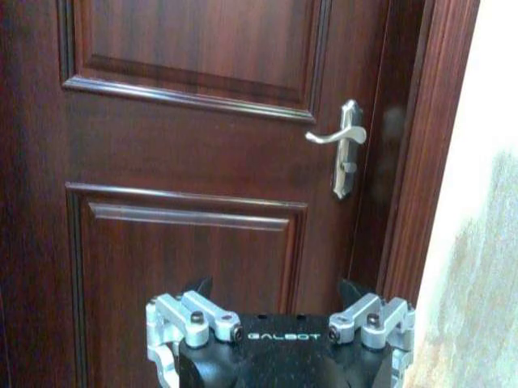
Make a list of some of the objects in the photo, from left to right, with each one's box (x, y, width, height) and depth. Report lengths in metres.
1. brown wooden door: [2, 0, 386, 386]; 0.472 m
2. silver door handle: [305, 99, 62, 101]; 0.476 m

